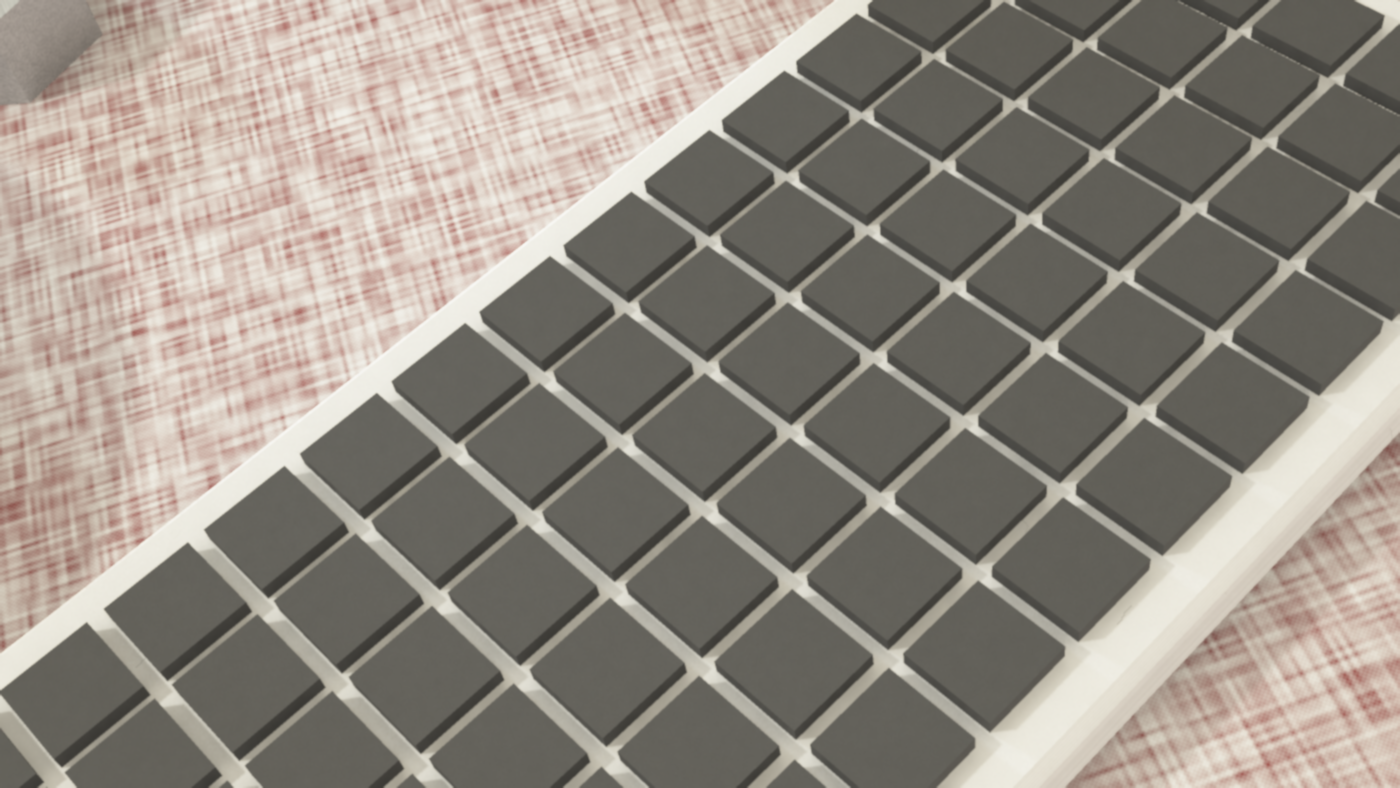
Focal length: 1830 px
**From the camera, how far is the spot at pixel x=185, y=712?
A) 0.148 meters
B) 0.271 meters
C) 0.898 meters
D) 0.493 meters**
B) 0.271 meters

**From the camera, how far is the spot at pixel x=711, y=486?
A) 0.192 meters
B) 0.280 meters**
B) 0.280 meters

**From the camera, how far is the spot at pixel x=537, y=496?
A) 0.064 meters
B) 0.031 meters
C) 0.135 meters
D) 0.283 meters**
D) 0.283 meters

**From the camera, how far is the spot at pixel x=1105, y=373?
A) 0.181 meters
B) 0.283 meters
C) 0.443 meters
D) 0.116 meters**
B) 0.283 meters

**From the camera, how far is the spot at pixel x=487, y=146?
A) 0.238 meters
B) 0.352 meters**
B) 0.352 meters

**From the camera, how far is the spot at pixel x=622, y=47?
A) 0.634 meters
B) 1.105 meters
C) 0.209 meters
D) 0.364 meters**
D) 0.364 meters

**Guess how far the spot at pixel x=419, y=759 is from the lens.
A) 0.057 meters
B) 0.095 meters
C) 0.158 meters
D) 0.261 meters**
D) 0.261 meters

